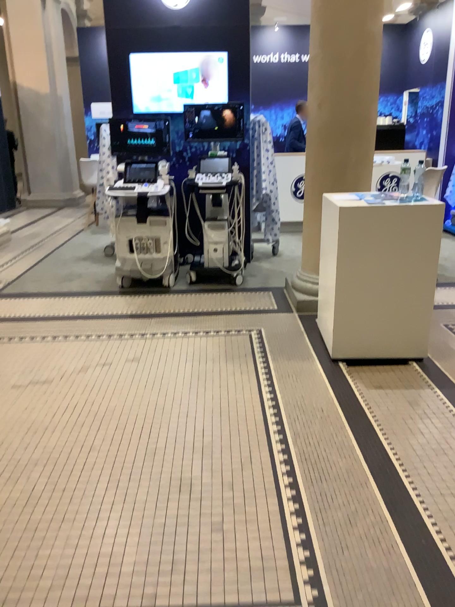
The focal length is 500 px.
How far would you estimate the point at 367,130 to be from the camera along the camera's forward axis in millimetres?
3799

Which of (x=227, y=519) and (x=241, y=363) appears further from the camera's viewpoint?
(x=241, y=363)

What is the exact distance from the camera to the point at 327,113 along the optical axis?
3783 mm

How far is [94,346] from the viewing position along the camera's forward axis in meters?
3.59

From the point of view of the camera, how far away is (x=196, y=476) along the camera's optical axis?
85.4 inches

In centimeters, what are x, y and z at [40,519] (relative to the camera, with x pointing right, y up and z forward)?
(-72, -85, 194)

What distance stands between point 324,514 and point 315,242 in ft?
8.41

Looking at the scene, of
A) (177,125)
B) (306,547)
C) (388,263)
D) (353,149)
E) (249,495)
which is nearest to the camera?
(306,547)

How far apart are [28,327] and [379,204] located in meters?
2.76

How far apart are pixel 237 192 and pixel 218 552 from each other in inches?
141

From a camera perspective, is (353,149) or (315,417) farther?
(353,149)

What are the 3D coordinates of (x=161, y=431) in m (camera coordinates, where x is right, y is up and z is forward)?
(-0.32, -0.67, 2.50)

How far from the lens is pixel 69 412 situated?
269 centimetres

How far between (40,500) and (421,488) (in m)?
1.56

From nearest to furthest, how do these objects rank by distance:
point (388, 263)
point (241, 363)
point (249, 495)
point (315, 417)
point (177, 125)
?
point (249, 495), point (315, 417), point (388, 263), point (241, 363), point (177, 125)

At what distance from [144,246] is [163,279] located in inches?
14.8

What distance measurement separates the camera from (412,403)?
2.71 m

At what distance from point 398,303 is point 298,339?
784 mm

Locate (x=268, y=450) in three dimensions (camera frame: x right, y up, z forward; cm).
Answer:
(19, -71, 234)

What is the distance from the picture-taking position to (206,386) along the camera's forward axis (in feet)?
9.74

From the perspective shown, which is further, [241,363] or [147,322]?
[147,322]

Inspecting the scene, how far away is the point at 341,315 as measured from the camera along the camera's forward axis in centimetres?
309

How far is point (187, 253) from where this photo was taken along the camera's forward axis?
4.96 meters
